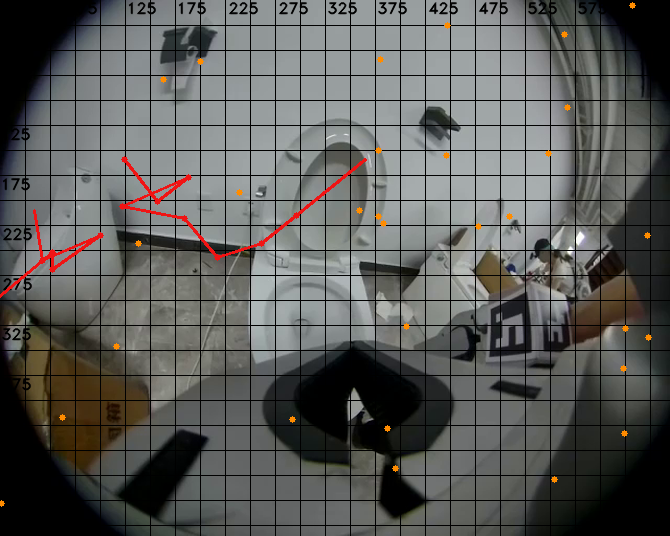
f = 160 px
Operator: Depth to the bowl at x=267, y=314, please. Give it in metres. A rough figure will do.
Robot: Approximately 0.37 m.
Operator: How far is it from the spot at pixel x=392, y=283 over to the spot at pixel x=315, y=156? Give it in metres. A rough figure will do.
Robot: Approximately 1.12 m.
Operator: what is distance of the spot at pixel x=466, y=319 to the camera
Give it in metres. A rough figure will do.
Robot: Approximately 0.19 m.
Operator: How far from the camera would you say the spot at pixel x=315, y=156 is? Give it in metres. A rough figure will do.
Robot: Approximately 0.34 m.
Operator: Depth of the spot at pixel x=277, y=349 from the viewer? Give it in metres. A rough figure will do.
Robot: Approximately 0.43 m.
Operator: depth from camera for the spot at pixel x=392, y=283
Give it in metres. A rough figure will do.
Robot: Approximately 1.27 m.
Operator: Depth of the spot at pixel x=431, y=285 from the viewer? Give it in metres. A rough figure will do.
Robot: Approximately 0.97 m.
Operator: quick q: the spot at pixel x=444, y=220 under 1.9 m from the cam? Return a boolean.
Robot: True
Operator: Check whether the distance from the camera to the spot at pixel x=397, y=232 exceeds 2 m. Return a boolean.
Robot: False
